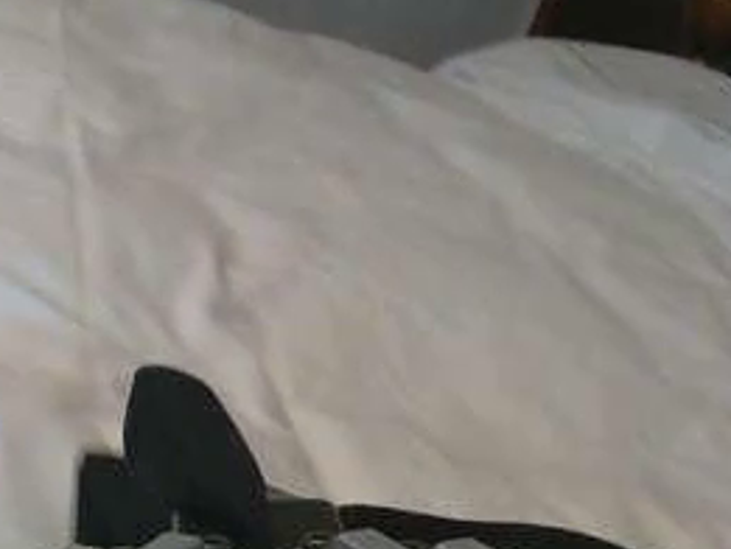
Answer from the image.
| depth to pixel (x=718, y=85) | 183.7 centimetres |
| pixel (x=371, y=152) range from camera | 98.2 centimetres |
| farther item, pixel (x=505, y=415) vs pixel (x=603, y=242) | pixel (x=603, y=242) |
| distance from camera to pixel (x=595, y=93) | 154.0 centimetres |
| estimated depth of pixel (x=43, y=161) | 64.9 centimetres |
